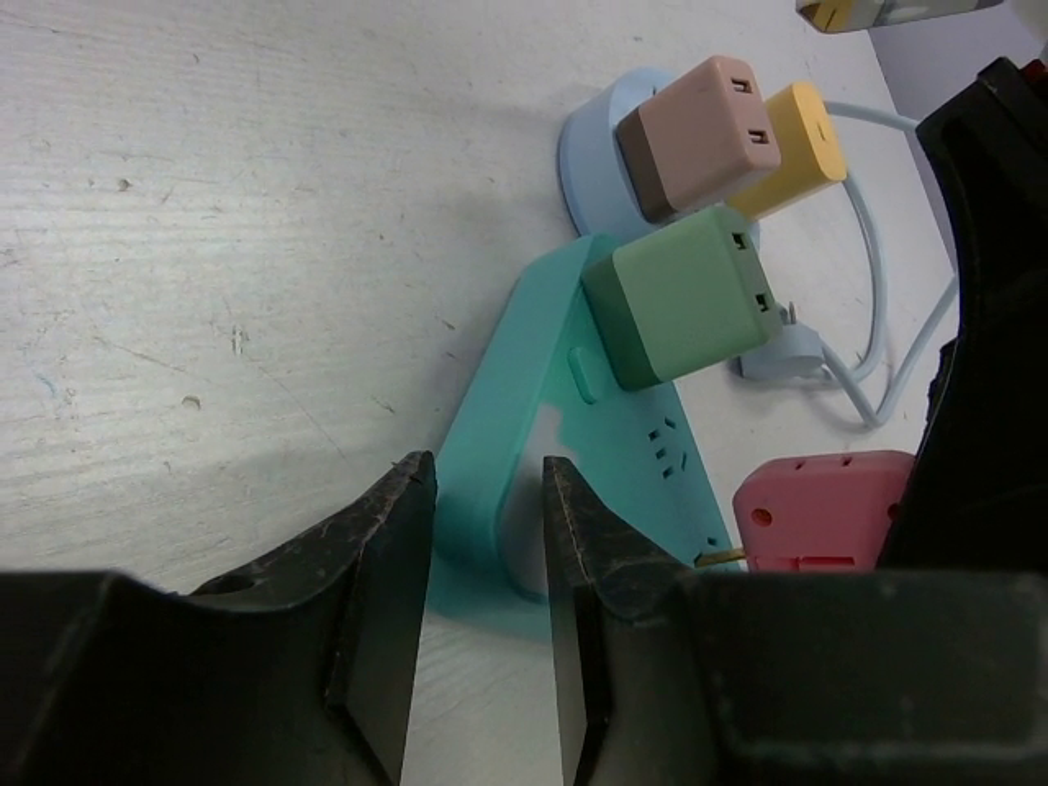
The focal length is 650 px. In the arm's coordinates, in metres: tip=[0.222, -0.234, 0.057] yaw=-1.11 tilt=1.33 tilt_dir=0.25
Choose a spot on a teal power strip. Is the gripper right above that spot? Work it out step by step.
Teal power strip: pixel (544, 397)
Going straight down, the gripper lands at: (488, 471)
Error right in the picture ≈ 0.015 m
Error up in the picture ≈ 0.022 m
Picture right, in the arm's axes = (cos(yaw), sin(yaw)) = (cos(-1.11), sin(-1.11)) = (0.445, -0.896)
Picture up, in the arm's axes = (-sin(yaw), cos(yaw)) = (0.896, 0.445)
Move = error right × picture right + error up × picture up = 0.015 × (0.445, -0.896) + 0.022 × (0.896, 0.445) = (0.026, -0.004) m
Target = tip + move = (0.222, -0.234) + (0.026, -0.004) = (0.248, -0.238) m
Distance to move = √(0.026² + (-0.004)²) = 0.026 m
Lined up (within 0.02 m)? 0.026 ≥ 0.02, so no
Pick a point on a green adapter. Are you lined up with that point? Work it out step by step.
Green adapter: pixel (682, 302)
Going straight down, the gripper lands at: (488, 471)
Error right in the picture ≈ 0.046 m
Error up in the picture ≈ 0.051 m
Picture right, in the arm's axes = (cos(yaw), sin(yaw)) = (cos(-1.11), sin(-1.11)) = (0.445, -0.896)
Picture up, in the arm's axes = (-sin(yaw), cos(yaw)) = (0.896, 0.445)
Move = error right × picture right + error up × picture up = 0.046 × (0.445, -0.896) + 0.051 × (0.896, 0.445) = (0.066, -0.019) m
Target = tip + move = (0.222, -0.234) + (0.066, -0.019) = (0.288, -0.253) m
Distance to move = √(0.066² + (-0.019)²) = 0.069 m
Lined up (within 0.02 m)? 0.069 ≥ 0.02, so no
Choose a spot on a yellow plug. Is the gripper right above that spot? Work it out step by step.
Yellow plug: pixel (813, 156)
Going straight down, the gripper lands at: (488, 471)
Error right in the picture ≈ 0.128 m
Error up in the picture ≈ 0.141 m
Picture right, in the arm's axes = (cos(yaw), sin(yaw)) = (cos(-1.11), sin(-1.11)) = (0.445, -0.896)
Picture up, in the arm's axes = (-sin(yaw), cos(yaw)) = (0.896, 0.445)
Move = error right × picture right + error up × picture up = 0.128 × (0.445, -0.896) + 0.141 × (0.896, 0.445) = (0.183, -0.052) m
Target = tip + move = (0.222, -0.234) + (0.183, -0.052) = (0.405, -0.286) m
Distance to move = √(0.183² + (-0.052)²) = 0.190 m
Lined up (within 0.02 m)? 0.190 ≥ 0.02, so no
